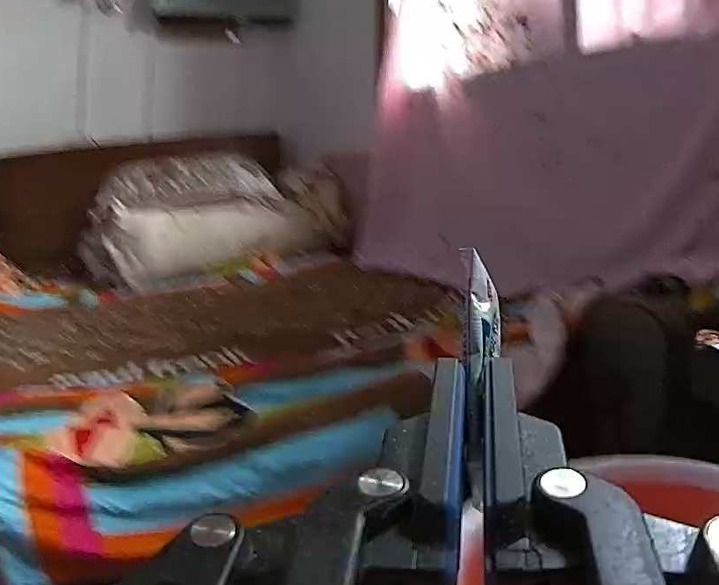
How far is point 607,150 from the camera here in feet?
3.598

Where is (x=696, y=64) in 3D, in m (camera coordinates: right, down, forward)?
(0.666, -0.460, 0.863)

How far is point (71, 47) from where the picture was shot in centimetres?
204.1

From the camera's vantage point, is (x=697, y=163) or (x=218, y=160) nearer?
(x=697, y=163)

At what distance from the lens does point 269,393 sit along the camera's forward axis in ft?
2.674

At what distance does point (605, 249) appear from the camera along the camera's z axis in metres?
1.124

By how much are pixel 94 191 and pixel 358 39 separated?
1270 mm

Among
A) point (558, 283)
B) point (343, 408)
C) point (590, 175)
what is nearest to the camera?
point (343, 408)

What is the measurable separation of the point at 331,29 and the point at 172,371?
1.751 m

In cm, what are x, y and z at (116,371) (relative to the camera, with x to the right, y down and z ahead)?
(-48.5, 16.1, 98.5)

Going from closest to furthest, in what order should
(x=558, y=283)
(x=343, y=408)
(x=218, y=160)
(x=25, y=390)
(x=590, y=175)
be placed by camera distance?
(x=343, y=408) → (x=25, y=390) → (x=590, y=175) → (x=558, y=283) → (x=218, y=160)

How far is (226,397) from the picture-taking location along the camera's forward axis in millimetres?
808

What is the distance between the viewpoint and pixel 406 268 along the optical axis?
173.3 centimetres

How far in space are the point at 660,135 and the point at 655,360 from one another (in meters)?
0.538

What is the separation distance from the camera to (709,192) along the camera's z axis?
0.860m

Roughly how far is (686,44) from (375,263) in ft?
3.904

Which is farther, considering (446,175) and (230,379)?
(446,175)

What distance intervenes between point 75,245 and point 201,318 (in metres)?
1.106

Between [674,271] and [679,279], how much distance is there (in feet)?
0.116

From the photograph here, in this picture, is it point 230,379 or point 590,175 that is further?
point 590,175

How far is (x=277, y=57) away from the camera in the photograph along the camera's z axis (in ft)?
8.263

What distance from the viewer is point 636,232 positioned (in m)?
1.038

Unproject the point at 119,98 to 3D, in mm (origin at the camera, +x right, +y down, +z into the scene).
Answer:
(-1142, -841, 2206)
